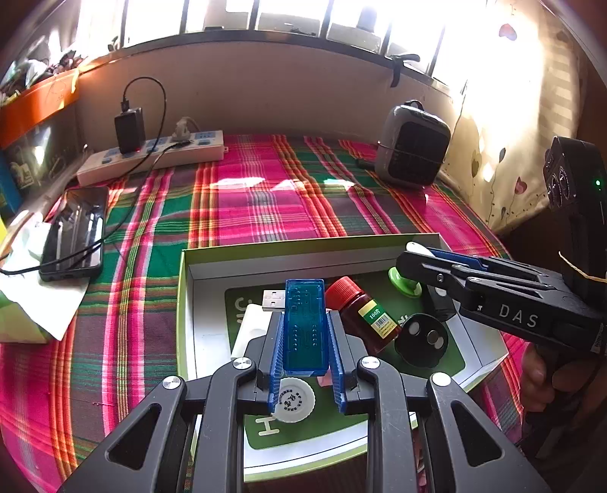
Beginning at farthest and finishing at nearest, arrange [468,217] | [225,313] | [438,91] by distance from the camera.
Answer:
[438,91]
[468,217]
[225,313]

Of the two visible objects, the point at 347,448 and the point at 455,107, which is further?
the point at 455,107

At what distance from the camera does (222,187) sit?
263 mm

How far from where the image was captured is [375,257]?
0.686 ft

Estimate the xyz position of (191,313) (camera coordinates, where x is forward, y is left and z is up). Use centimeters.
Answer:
(15.0, 7.9, -4.0)

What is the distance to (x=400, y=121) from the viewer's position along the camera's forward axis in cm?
27.6

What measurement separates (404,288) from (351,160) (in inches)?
11.79

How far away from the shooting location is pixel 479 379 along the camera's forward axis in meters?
0.126

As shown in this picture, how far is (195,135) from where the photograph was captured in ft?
1.029

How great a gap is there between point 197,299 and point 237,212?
0.357 ft

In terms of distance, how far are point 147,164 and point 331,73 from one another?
38.0cm

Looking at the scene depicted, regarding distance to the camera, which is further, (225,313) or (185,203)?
(185,203)

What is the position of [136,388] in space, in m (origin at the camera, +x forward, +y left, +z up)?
(0.109, 0.112, -0.087)

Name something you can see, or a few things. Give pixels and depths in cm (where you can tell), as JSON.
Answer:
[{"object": "white charger", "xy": [250, 328], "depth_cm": 13.6}, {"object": "table", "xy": [266, 205], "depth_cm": 25.2}, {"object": "red-capped brown bottle", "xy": [364, 313], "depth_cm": 14.5}, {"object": "black oval key fob", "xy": [421, 343], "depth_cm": 15.1}, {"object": "black phone", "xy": [74, 231]}, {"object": "black adapter", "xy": [130, 131], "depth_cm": 23.6}]

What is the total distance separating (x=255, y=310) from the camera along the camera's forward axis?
14.5 centimetres

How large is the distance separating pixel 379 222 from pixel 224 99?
374mm

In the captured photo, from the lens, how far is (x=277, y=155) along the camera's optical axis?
0.348 m

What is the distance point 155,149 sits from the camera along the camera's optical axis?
26.6 centimetres
